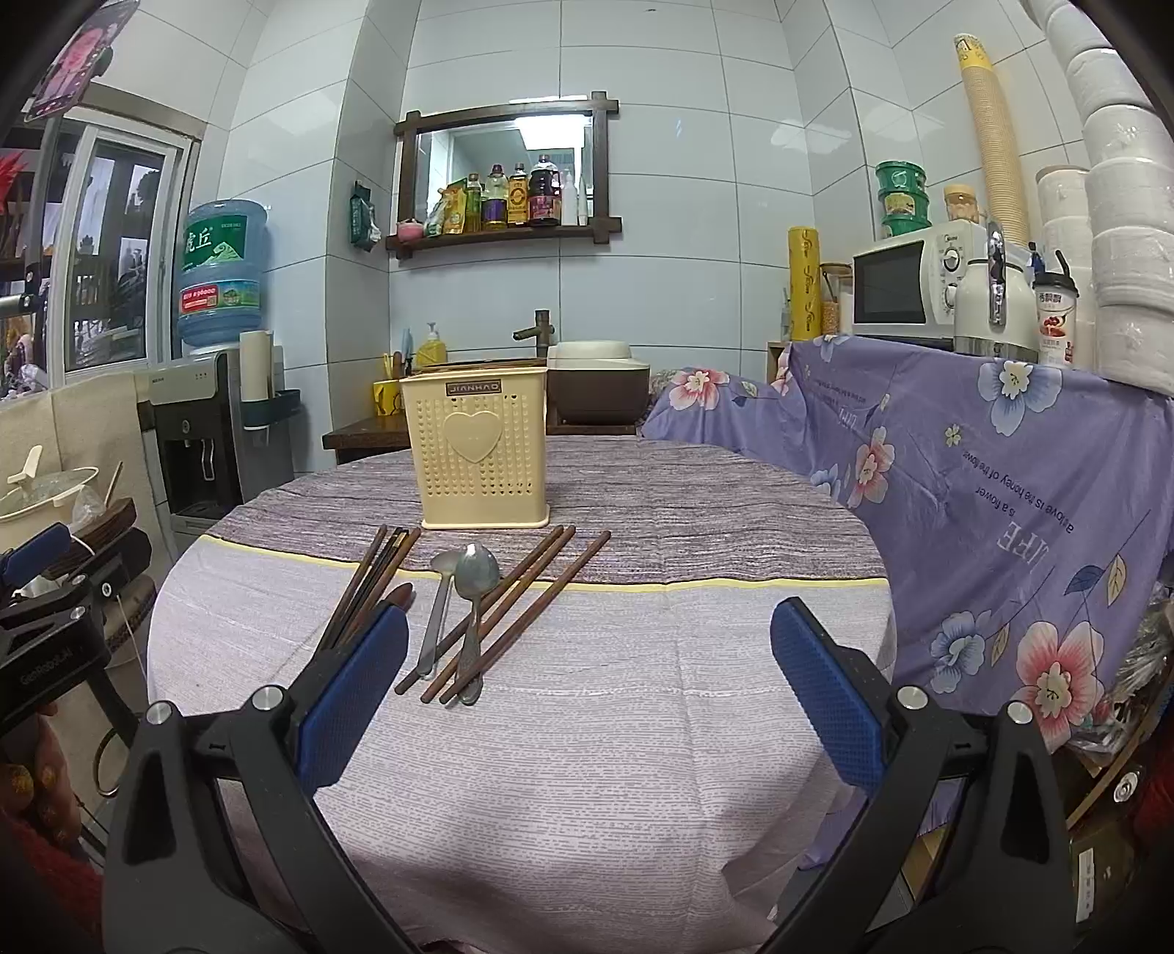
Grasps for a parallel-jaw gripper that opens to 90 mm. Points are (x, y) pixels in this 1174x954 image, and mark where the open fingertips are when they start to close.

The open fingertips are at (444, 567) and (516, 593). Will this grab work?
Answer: Yes

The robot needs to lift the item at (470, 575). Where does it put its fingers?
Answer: [[442, 583], [514, 575]]

